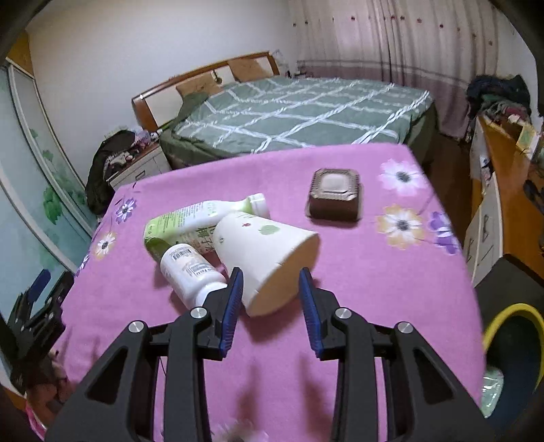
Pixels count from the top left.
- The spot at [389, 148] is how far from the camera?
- 290mm
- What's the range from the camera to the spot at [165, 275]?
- 188mm
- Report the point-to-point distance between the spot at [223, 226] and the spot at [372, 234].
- 158mm
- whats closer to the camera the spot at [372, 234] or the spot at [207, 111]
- the spot at [372, 234]
